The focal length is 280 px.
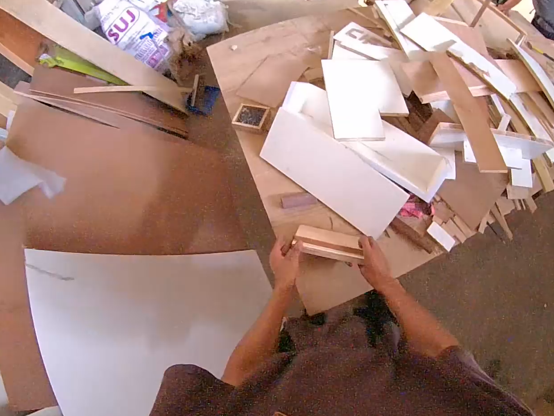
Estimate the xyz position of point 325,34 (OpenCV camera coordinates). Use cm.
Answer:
(20.0, -77.6, 103.9)

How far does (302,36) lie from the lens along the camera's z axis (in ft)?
3.448

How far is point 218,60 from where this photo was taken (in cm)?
105.2

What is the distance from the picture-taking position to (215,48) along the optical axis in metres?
1.067

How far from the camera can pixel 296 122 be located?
76.0cm

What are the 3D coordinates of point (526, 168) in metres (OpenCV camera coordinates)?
(0.812, -0.145, 0.617)

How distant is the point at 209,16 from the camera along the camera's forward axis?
1.982 m

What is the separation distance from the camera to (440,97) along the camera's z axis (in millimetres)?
680

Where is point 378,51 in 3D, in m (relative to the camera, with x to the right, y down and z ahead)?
(0.367, -0.590, 0.857)

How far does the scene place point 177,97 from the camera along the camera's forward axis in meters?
1.898

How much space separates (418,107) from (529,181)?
47.0cm

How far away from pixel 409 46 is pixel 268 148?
641mm

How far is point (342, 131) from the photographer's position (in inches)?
28.91

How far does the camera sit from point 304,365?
38.6cm

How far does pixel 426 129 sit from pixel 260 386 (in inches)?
34.77

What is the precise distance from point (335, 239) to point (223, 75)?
799mm
